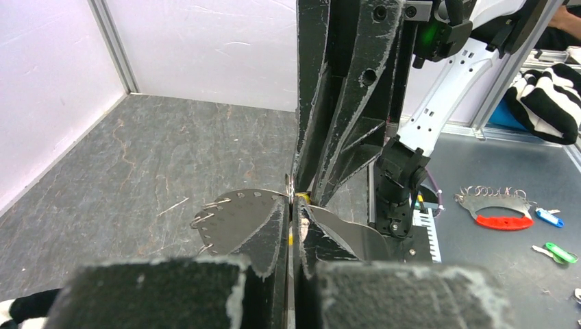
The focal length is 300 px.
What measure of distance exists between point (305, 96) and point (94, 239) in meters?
0.551

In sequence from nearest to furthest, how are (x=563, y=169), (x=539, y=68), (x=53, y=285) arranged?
(x=53, y=285), (x=563, y=169), (x=539, y=68)

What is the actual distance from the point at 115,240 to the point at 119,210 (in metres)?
0.069

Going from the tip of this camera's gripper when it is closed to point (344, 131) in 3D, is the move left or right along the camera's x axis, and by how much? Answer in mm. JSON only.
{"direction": "right", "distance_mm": 29}

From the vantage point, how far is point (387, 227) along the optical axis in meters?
0.569

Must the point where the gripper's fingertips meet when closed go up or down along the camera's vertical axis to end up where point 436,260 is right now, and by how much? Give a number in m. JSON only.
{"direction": "down", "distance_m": 0.152}

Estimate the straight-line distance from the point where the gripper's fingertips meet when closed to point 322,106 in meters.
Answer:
0.061

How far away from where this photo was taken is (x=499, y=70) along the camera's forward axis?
713mm

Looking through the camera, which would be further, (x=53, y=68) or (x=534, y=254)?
(x=53, y=68)

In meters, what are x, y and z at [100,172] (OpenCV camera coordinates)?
(-0.433, 0.015, 0.653)

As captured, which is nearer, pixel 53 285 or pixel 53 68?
pixel 53 285

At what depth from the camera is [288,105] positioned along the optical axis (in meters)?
0.874

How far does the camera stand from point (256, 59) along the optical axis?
0.790m

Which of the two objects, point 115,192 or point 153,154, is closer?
point 115,192

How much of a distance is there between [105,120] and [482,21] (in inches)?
33.53

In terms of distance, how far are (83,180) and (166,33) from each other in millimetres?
426

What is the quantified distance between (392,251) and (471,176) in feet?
0.979

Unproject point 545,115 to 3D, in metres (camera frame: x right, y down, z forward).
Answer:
(0.609, -0.122, 0.714)

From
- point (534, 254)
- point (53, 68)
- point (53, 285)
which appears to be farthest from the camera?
point (53, 68)

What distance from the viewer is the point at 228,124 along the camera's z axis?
2.590 ft

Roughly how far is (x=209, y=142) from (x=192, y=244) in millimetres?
282

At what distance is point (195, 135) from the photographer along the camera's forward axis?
75.4 centimetres

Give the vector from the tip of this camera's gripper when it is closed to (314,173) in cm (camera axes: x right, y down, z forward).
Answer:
(1.3, -1.4, 2.5)

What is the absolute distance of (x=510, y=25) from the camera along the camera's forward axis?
417 millimetres

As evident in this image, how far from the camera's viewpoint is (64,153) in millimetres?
689

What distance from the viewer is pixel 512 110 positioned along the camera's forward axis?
758 millimetres

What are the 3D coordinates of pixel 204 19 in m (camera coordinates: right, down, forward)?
(-0.228, -0.366, 0.739)
